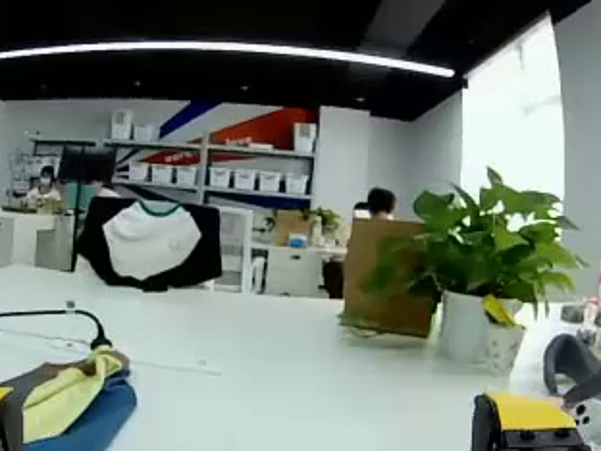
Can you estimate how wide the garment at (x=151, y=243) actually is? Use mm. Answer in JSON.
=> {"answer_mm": 285}
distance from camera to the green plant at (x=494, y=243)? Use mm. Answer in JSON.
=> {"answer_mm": 615}
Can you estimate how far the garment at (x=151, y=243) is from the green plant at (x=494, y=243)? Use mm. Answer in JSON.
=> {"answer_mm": 976}
